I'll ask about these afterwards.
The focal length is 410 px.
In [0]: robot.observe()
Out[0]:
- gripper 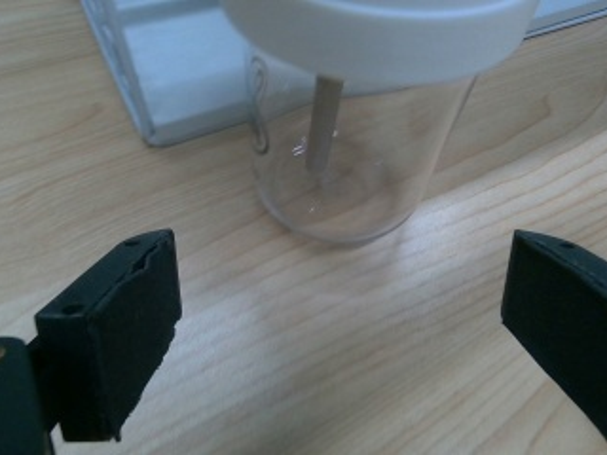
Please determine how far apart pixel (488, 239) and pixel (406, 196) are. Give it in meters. 0.039 m.
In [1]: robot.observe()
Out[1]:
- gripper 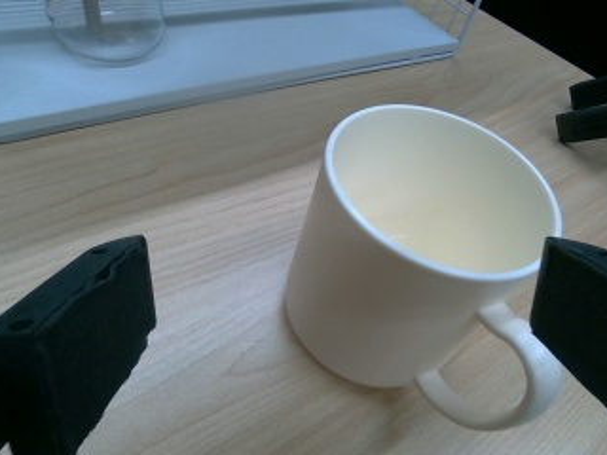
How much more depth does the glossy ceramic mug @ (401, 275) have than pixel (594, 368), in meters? 0.043 m.
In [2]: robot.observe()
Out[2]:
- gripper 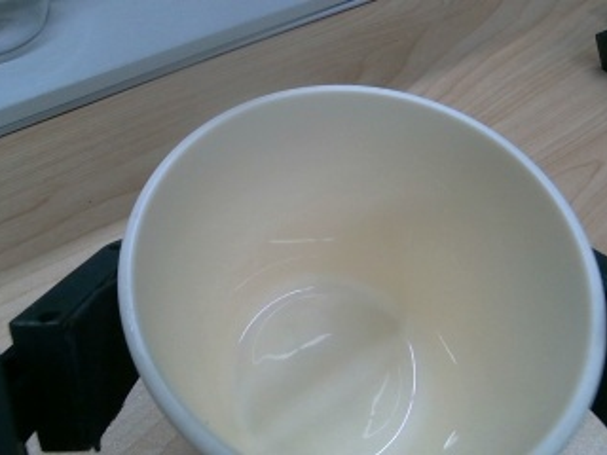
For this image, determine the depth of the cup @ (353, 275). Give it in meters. 0.125 m.
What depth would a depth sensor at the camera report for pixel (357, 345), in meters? 0.119 m.
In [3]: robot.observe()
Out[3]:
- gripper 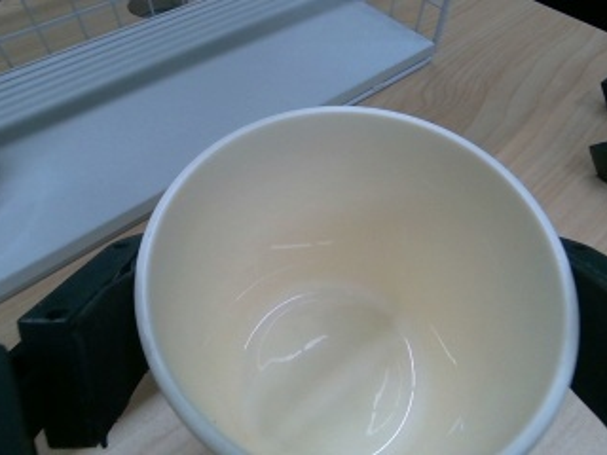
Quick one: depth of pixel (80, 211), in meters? 0.200 m.
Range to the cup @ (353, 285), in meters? 0.127 m.
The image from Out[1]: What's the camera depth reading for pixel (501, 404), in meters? 0.186 m.
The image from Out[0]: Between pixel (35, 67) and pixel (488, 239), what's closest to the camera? Pixel (488, 239).
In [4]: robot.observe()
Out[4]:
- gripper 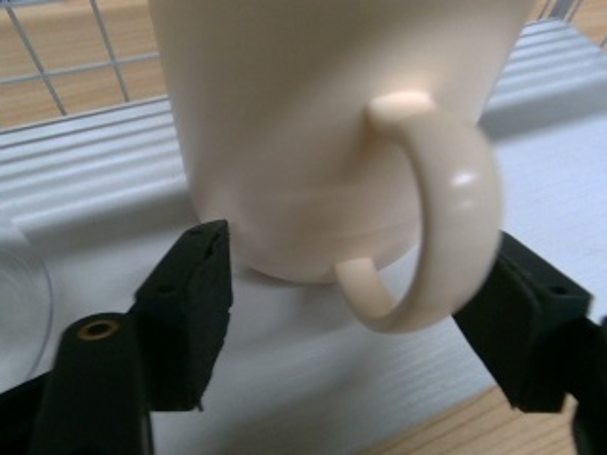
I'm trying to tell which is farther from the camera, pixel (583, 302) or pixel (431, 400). Pixel (431, 400).
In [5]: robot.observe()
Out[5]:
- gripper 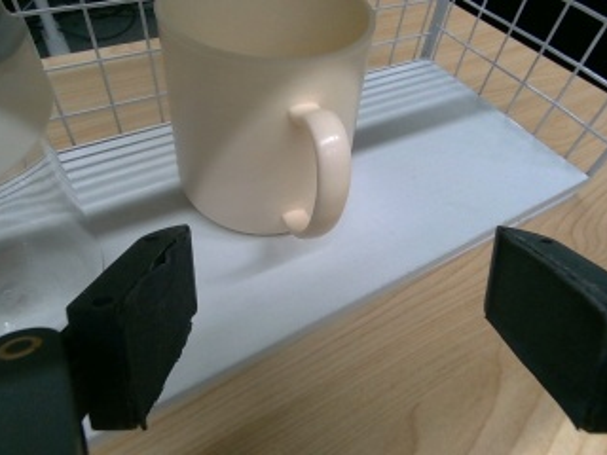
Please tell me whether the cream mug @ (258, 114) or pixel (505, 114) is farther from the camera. Pixel (505, 114).
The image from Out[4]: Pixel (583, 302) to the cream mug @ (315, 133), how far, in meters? 0.050 m.
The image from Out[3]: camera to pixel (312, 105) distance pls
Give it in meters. 0.249 m.
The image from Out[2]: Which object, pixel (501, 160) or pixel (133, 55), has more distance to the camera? Pixel (133, 55).
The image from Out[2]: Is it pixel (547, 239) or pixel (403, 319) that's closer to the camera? Pixel (547, 239).
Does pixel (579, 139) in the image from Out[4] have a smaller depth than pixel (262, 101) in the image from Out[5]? No.
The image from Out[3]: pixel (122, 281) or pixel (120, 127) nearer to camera Pixel (122, 281).
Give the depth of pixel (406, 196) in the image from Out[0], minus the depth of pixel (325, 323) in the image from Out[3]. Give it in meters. 0.065 m.
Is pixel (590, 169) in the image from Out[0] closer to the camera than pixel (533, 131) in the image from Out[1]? Yes.
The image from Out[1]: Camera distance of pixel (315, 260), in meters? 0.150 m.
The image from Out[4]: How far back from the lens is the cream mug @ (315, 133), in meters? 0.065 m.
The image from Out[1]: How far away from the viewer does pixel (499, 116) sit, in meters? 0.354 m.
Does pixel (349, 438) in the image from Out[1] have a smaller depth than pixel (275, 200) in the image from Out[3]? No.
